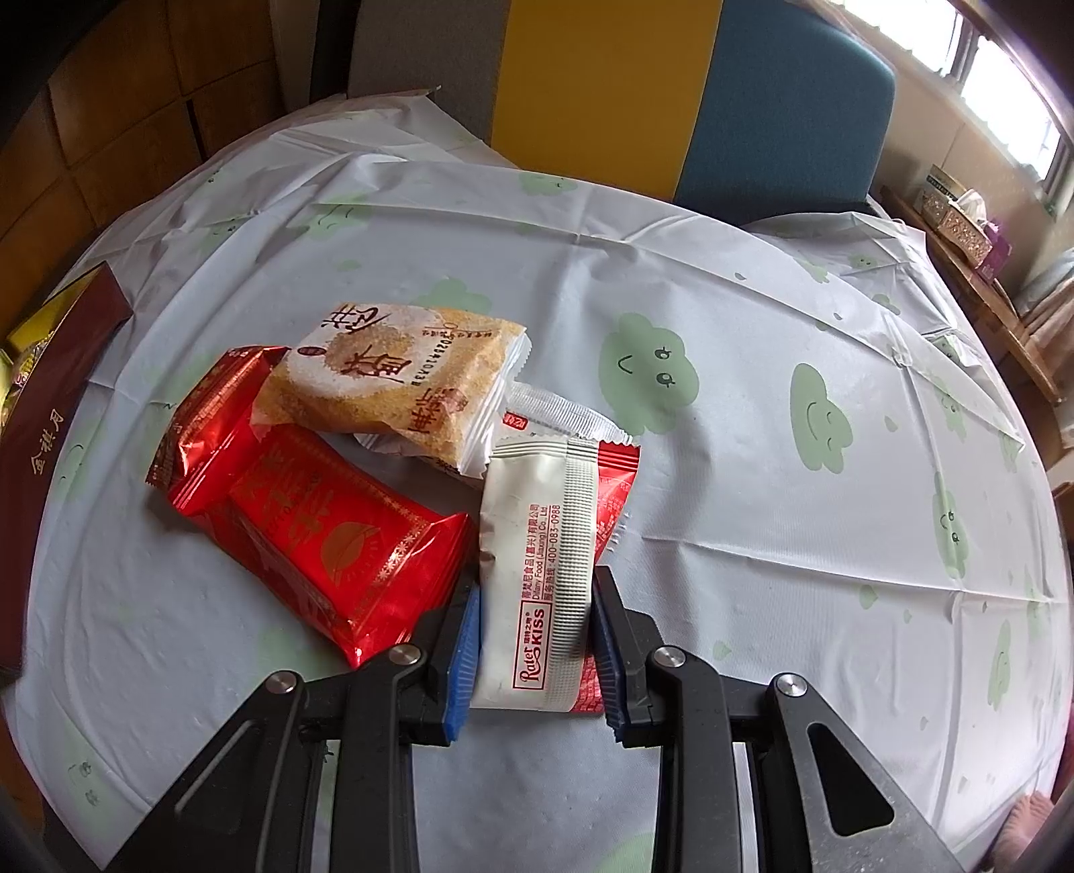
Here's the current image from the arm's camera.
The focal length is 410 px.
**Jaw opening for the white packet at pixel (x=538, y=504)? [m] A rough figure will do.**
0.03 metres

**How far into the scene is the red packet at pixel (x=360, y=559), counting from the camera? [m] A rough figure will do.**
0.11 metres

